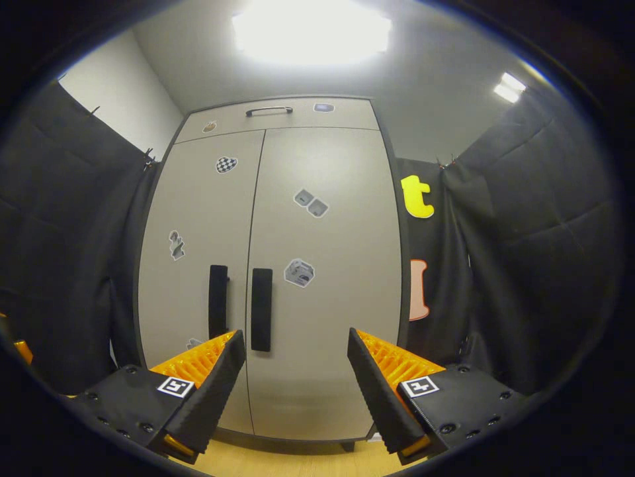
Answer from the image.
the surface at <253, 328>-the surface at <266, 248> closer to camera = the surface at <253, 328>
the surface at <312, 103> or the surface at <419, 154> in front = the surface at <312, 103>
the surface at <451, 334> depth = 79.7 cm
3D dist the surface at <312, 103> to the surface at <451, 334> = 118.6 cm
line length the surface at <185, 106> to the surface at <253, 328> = 236.3 cm
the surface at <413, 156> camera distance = 127.8 cm
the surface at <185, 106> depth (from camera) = 143.4 cm
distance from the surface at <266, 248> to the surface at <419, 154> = 152.6 cm
